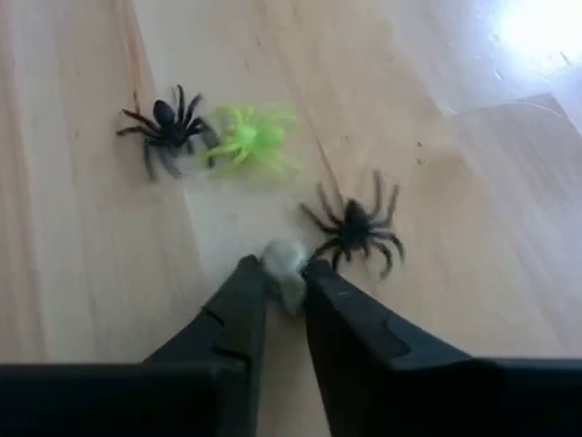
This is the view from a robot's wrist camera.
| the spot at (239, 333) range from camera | 2.6 inches |
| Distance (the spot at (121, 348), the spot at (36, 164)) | 2.3 inches |
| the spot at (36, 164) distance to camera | 4.2 inches |
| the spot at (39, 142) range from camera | 4.3 inches |
